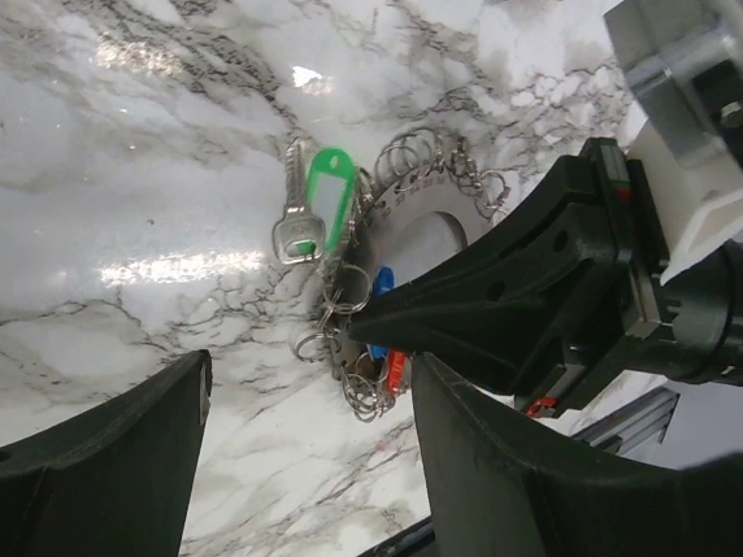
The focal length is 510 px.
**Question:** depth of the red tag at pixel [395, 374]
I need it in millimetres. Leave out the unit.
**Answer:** 288

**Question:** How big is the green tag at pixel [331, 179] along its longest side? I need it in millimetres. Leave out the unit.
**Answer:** 47

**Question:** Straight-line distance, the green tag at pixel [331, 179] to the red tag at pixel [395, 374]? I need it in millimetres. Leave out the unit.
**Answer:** 117

